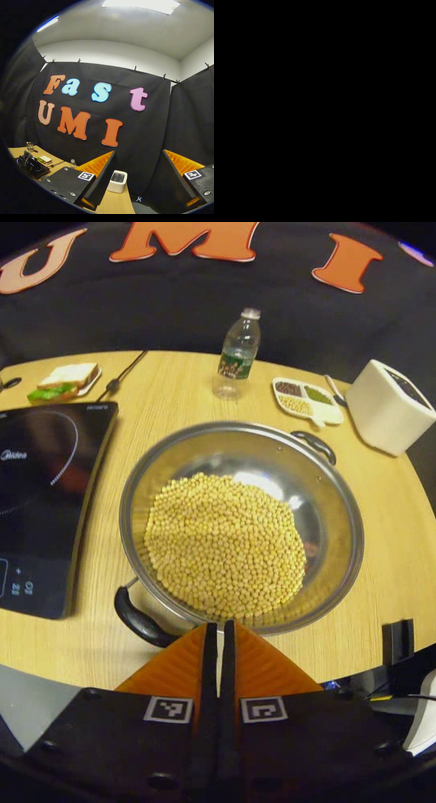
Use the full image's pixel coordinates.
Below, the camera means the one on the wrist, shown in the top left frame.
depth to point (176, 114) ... 72 cm
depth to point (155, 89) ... 91 cm
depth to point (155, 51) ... 185 cm
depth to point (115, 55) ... 194 cm
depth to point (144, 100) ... 90 cm
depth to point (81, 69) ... 113 cm
